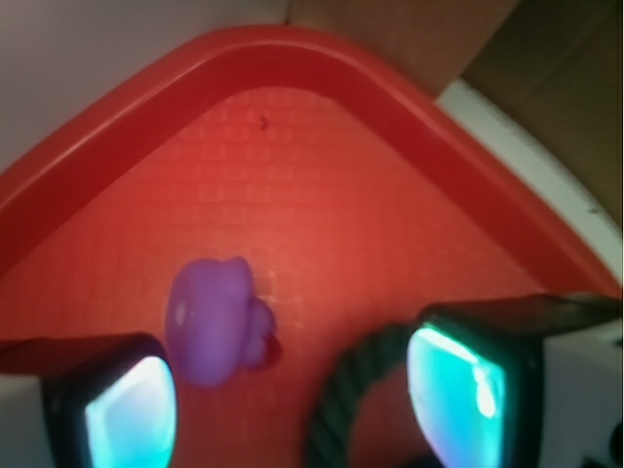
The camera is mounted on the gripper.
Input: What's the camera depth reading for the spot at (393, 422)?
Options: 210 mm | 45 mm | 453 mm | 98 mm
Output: 98 mm
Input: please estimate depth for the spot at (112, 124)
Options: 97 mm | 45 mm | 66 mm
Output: 97 mm
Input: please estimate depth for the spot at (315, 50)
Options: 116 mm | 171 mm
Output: 116 mm
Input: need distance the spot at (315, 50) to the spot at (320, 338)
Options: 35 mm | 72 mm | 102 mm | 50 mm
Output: 102 mm
